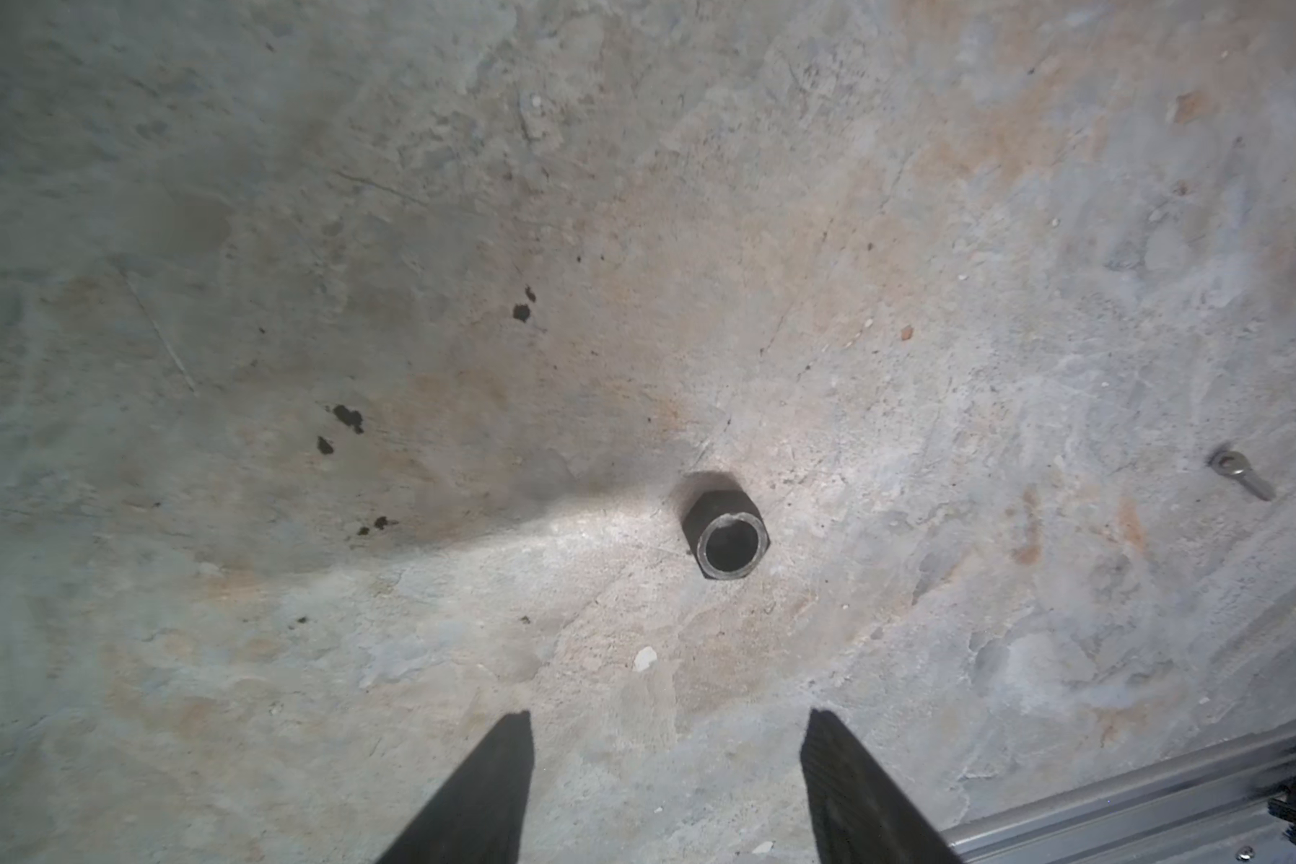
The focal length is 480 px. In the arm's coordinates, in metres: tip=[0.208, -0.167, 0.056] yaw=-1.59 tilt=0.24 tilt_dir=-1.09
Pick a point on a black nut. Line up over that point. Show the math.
Black nut: pixel (726, 536)
Going straight down, the gripper lands at: (628, 578)
Error right in the picture ~ 0.026 m
Error up in the picture ~ 0.015 m
Picture right, in the arm's axes = (cos(yaw), sin(yaw)) = (cos(-1.59), sin(-1.59)) = (-0.019, -1.000)
Picture up, in the arm's axes = (-sin(yaw), cos(yaw)) = (1.000, -0.019)
Move = error right * picture right + error up * picture up = 0.026 * (-0.019, -1.000) + 0.015 * (1.000, -0.019) = (0.015, -0.026) m
Goal = tip + move = (0.208, -0.167) + (0.015, -0.026) = (0.223, -0.193) m
Length of the move = sqrt(0.015**2 + (-0.026)**2) = 0.030 m
Lined up to begin with (within 0.02 m)? 0.030 >= 0.02, so no
